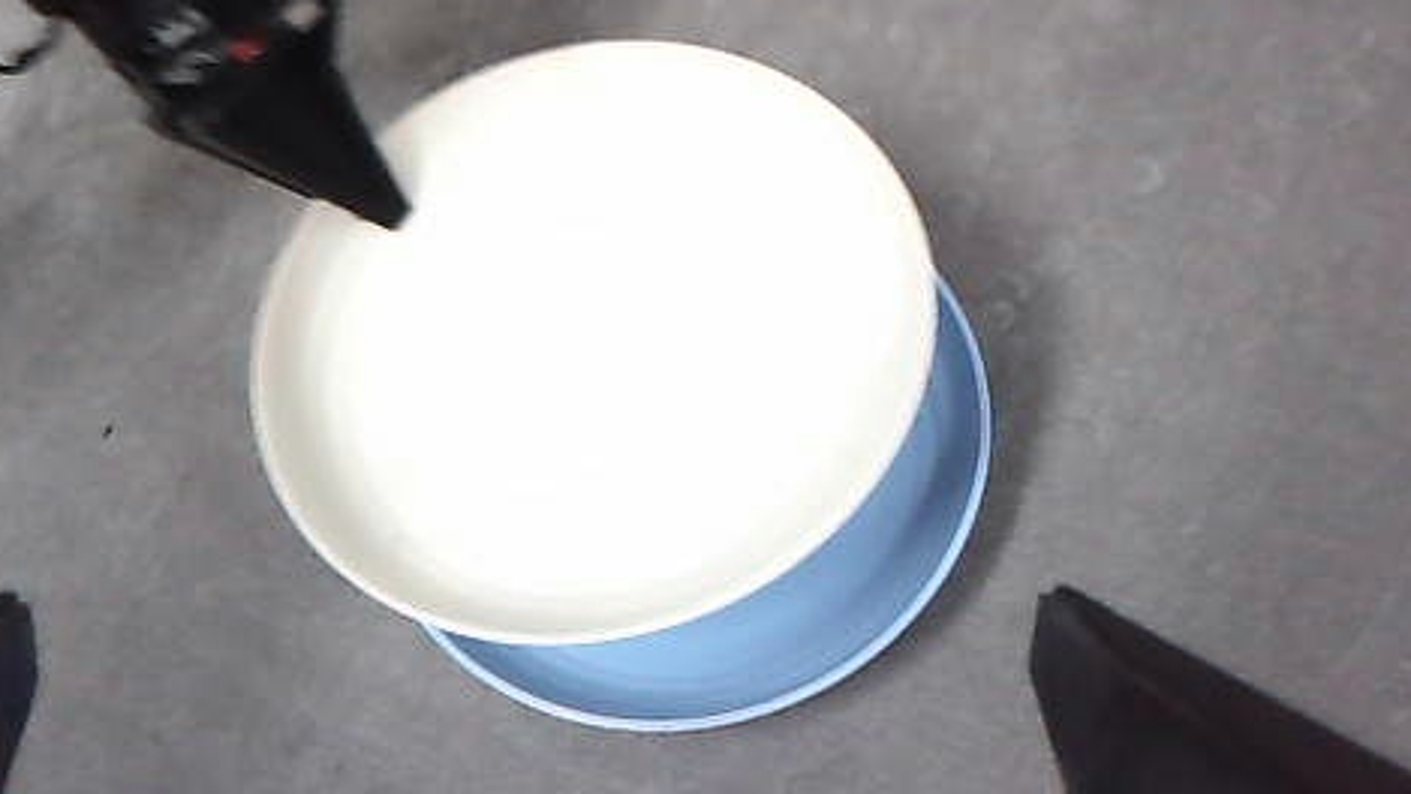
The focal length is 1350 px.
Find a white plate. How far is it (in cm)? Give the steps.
Position in the image: (585, 326)
Endpoints: (257, 342), (931, 342)
Apparent span = 931 - 257 = 674 px
Actual span ≈ 19.5 cm
Distance = focal length · actual span / apparent span = 1350 · 19.5 / 674 = 39.1 cm
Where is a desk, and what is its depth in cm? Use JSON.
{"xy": [1231, 46], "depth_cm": 47.5}
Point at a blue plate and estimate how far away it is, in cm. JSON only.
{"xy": [870, 554], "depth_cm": 40.9}
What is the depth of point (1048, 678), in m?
0.120
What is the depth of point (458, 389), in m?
0.417
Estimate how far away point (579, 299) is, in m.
0.421
